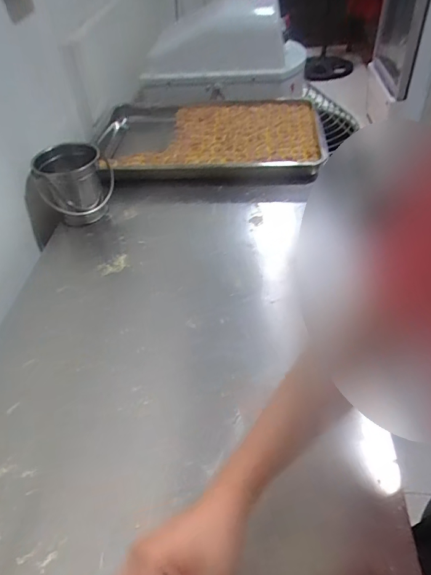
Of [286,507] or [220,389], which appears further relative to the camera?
[220,389]

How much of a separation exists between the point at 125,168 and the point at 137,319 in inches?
16.02

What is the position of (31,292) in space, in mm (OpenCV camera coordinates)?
(-331, 8, 747)

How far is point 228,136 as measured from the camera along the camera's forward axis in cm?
102.5

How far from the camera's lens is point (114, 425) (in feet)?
1.84

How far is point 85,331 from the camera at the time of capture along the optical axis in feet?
2.17

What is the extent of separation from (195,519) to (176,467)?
0.23 m

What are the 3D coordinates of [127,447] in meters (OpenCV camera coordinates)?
(-0.114, 0.209, 0.541)

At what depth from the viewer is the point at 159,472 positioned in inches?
20.20

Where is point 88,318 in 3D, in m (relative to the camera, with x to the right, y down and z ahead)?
(-0.209, 0.051, 0.680)

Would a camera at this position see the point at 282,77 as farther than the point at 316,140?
Yes

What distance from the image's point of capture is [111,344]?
0.65 metres

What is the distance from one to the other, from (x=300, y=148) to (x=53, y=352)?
0.69 metres

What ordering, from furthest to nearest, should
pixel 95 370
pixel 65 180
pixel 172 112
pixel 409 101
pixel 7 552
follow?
pixel 409 101
pixel 172 112
pixel 65 180
pixel 95 370
pixel 7 552

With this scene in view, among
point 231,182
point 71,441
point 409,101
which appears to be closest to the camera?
point 71,441

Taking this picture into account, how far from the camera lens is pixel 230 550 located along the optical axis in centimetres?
28.4

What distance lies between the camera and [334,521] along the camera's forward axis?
1.528 feet

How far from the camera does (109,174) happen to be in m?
0.92

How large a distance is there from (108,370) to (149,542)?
13.84 inches

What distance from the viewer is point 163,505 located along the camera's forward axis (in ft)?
1.59

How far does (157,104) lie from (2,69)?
558mm

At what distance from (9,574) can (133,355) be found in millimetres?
296
